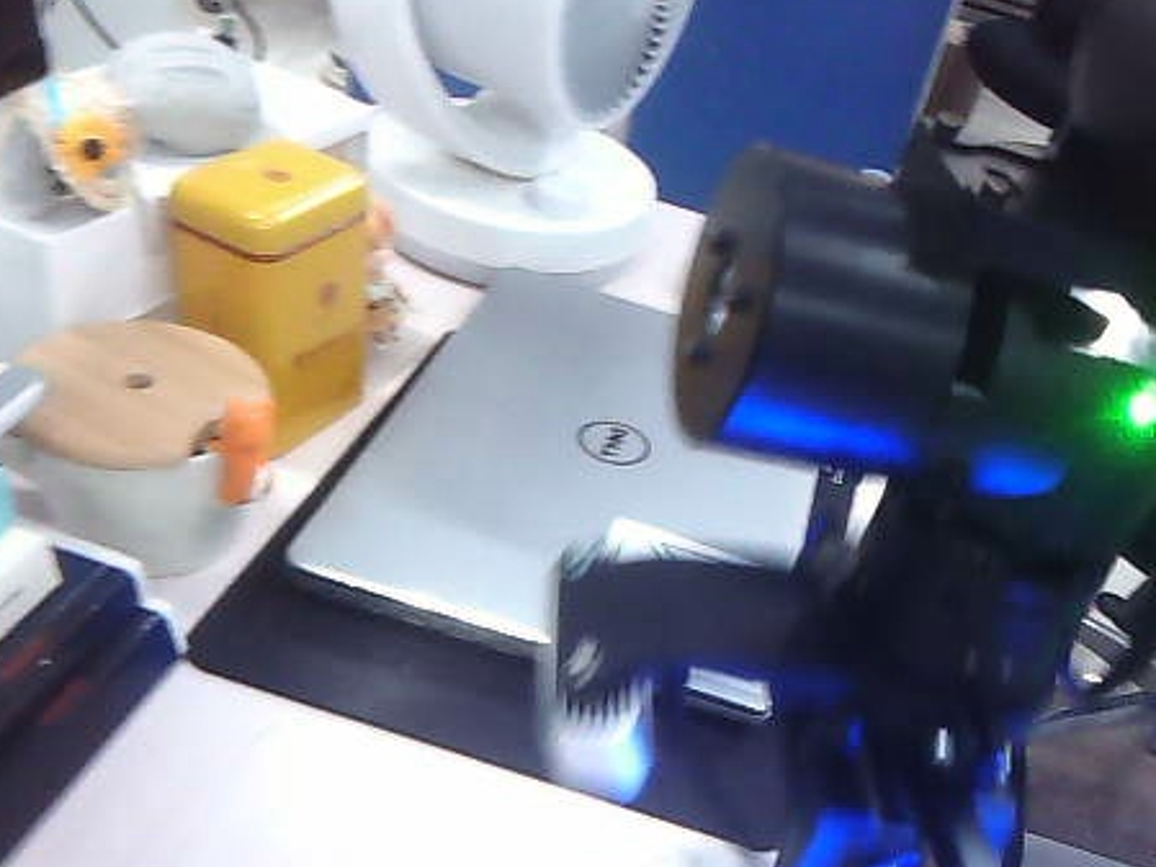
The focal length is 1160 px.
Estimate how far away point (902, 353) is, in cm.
21.3
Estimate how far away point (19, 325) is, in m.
0.523
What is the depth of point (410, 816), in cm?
46.0
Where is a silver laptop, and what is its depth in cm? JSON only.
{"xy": [534, 438], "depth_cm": 62.8}
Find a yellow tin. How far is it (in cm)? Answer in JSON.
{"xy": [269, 245], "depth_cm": 53.2}
